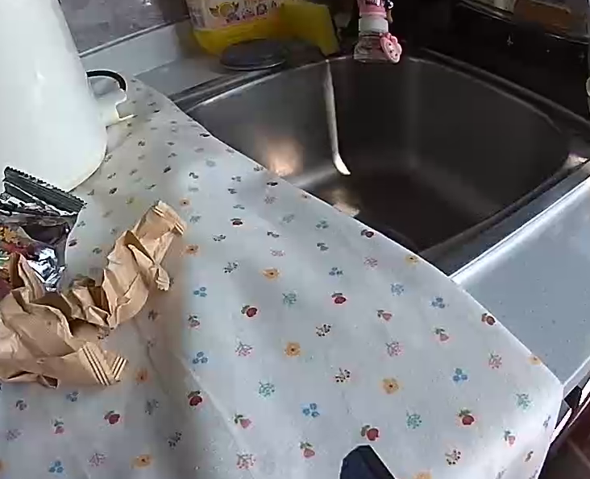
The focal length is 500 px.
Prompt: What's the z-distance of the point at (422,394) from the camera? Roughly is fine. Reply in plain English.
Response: It's roughly 216 mm from the lens.

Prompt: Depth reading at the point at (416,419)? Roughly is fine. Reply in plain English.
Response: 207 mm or so.

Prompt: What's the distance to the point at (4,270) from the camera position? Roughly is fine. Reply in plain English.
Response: 273 mm, roughly.

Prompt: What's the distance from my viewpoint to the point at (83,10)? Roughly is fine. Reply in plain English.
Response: It's about 524 mm away.

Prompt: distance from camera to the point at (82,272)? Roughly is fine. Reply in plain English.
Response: 303 mm, roughly.

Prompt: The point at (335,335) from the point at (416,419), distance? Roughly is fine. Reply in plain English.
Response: I get 57 mm.

